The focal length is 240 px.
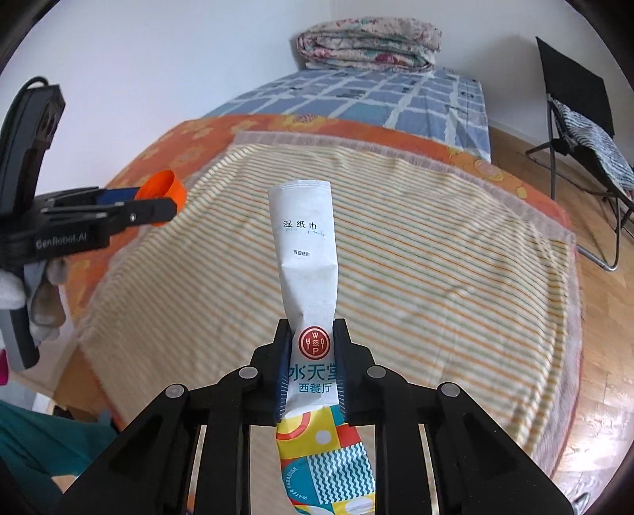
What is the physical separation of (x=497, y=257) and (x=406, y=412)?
24.5 cm

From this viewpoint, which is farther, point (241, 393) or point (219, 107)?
point (219, 107)

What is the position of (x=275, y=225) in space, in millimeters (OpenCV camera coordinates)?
(-20, -21, 131)

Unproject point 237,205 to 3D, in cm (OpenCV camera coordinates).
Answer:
(-10.1, -7.8, 31.2)

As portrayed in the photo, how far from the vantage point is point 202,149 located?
48.7 cm

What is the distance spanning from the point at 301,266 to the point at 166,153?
65.7cm

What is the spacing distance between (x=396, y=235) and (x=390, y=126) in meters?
0.37

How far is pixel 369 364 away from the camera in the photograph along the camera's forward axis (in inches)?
3.37

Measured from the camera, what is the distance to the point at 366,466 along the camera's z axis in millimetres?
80

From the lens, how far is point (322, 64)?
3.217 feet

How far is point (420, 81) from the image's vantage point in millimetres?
741

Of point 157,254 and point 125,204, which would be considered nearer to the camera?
point 125,204

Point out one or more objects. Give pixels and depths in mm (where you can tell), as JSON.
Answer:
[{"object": "long white wet-wipe packet", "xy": [304, 254], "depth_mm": 122}, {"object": "orange lid", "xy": [165, 190]}]

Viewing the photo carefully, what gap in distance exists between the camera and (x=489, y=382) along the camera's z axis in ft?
0.50

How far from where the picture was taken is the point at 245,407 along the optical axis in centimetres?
6.6

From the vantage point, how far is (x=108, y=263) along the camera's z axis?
31.8 centimetres

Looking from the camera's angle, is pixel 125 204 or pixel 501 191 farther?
pixel 501 191

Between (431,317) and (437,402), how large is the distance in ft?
0.49
